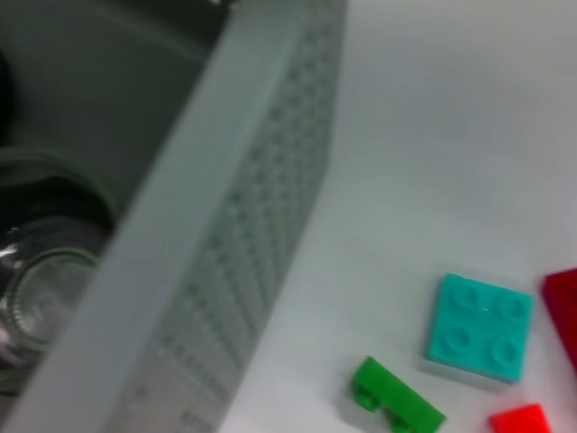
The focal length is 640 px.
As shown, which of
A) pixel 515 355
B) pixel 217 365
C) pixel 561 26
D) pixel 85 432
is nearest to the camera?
pixel 85 432

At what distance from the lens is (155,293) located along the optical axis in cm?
8.2

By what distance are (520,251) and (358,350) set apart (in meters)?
0.07

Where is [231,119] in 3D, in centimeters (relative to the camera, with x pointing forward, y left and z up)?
(9.1, 0.8, 1.4)

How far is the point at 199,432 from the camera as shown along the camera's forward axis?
0.18 m

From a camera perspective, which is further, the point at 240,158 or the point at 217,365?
the point at 217,365

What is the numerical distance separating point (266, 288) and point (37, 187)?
3.68 inches

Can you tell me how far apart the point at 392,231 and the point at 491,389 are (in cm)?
6.8

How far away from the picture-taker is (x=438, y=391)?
229 millimetres

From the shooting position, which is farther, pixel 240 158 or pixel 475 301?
pixel 475 301

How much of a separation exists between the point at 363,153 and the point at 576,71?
0.10 meters

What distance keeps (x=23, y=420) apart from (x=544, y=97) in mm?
252

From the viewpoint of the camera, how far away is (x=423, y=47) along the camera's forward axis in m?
0.28

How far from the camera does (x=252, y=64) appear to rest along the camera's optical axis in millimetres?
94

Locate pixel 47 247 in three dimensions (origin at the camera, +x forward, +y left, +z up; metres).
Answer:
(0.240, 0.090, -0.011)

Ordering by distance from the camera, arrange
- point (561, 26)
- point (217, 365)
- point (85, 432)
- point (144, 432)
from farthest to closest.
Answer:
point (561, 26)
point (217, 365)
point (144, 432)
point (85, 432)

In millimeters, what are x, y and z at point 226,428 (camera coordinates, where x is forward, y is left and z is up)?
(225, 22, -75)

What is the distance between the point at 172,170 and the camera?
0.09 meters

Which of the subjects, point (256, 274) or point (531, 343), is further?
point (531, 343)

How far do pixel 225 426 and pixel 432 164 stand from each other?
130mm

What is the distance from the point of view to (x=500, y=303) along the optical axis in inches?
9.07

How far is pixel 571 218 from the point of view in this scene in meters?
0.25

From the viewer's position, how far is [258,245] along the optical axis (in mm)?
162
